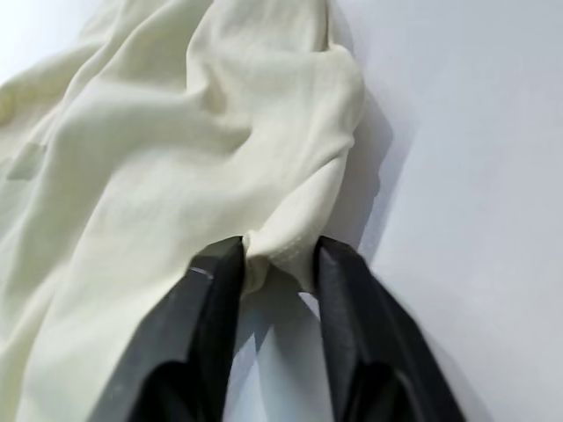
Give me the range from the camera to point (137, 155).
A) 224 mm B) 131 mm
B)
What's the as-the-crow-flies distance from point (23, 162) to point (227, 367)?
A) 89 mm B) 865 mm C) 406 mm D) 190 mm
D)
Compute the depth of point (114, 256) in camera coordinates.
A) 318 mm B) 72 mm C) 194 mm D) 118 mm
D)
